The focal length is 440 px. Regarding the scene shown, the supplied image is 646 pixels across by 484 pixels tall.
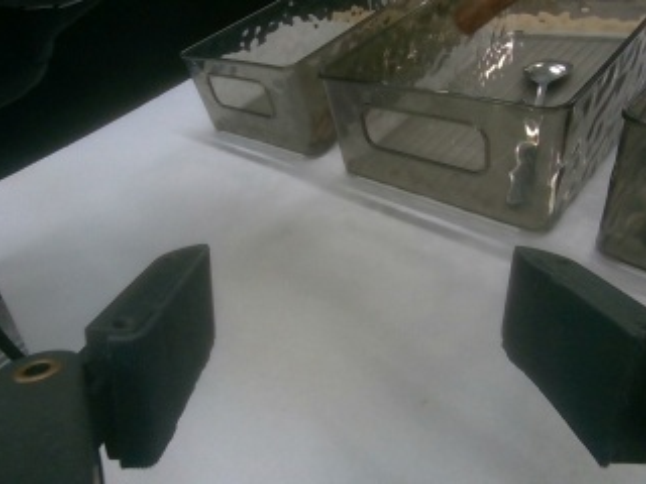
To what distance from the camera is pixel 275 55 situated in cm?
47.0

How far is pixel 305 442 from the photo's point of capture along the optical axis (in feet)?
0.618

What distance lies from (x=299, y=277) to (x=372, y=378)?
0.266ft

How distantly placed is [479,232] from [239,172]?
204 mm

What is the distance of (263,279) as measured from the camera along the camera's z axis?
0.875 feet

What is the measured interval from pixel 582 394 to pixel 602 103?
197 mm

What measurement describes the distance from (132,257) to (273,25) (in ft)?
0.960

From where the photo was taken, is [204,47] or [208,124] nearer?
[204,47]

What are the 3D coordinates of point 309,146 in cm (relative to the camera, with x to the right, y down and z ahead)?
(-1.0, -7.6, 34.8)

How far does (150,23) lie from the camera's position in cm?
100.2

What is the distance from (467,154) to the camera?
306 mm

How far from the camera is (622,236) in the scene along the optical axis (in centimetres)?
20.5

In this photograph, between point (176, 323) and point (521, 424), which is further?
point (521, 424)

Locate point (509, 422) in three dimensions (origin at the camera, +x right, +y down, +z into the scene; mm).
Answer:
(75, 72, 175)

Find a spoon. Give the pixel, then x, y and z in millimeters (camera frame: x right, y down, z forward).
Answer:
(546, 71), at (181, -138, 356)

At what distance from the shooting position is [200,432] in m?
0.203

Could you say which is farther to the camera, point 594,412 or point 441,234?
point 441,234

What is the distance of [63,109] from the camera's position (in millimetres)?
1019
